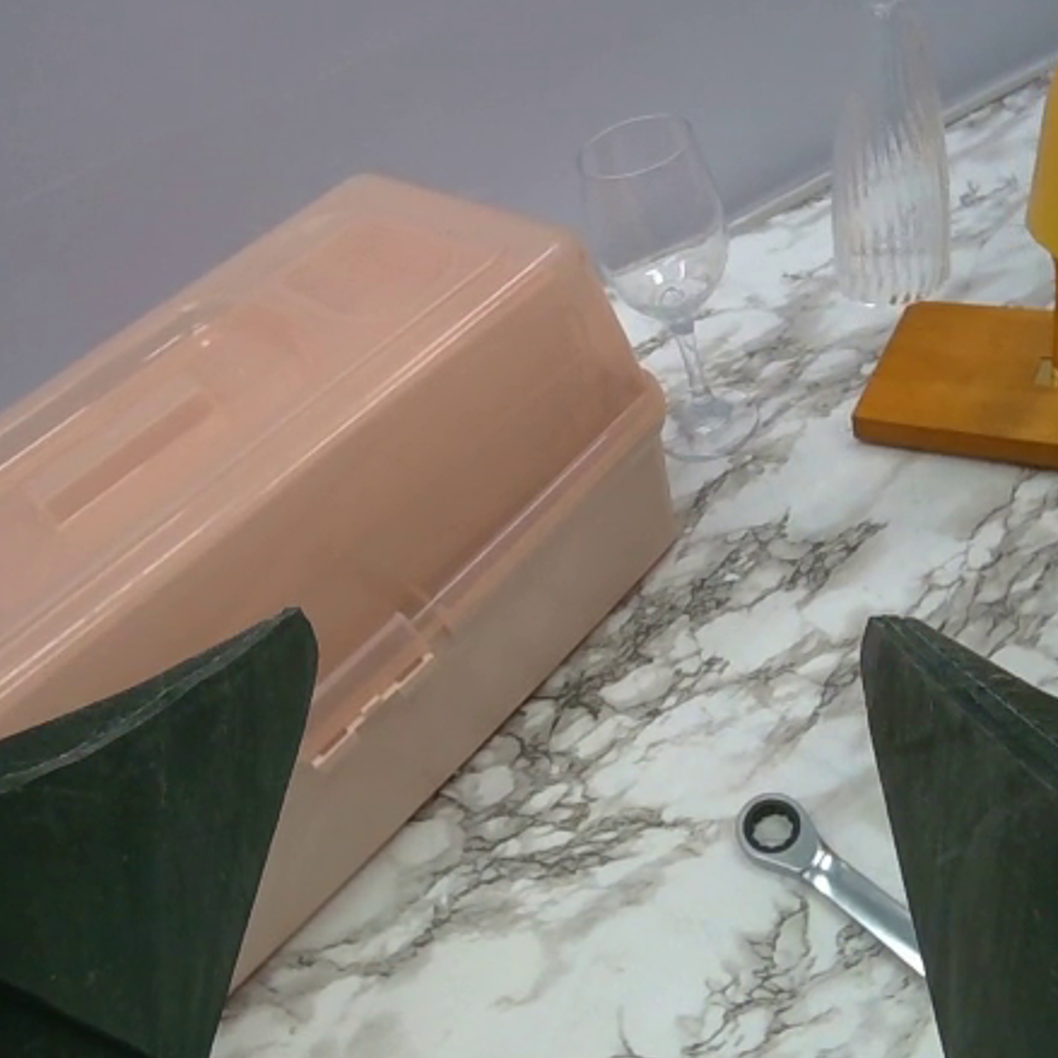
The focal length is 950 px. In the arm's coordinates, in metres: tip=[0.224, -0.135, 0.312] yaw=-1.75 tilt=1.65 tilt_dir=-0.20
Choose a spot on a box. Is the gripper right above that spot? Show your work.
Box: pixel (389, 427)
Spot straight below the gripper: below the image
Gap right in the image ≈ -0.122 m
Gap up in the image ≈ 0.207 m
Image right, in the arm's axes = (cos(yaw), sin(yaw)) = (cos(-1.75), sin(-1.75)) = (-0.178, -0.984)
Image up, in the arm's axes = (-sin(yaw), cos(yaw)) = (0.984, -0.178)
Move = gap right × image right + gap up × image up = -0.122 × (-0.178, -0.984) + 0.207 × (0.984, -0.178) = (0.225, 0.083) m
Goal = tip + move = (0.224, -0.135) + (0.225, 0.083) = (0.449, -0.052) m
Length of the move = √(0.225² + 0.083²) = 0.240 m
Lined up (within 0.02 m)? 0.240 ≥ 0.02, so no
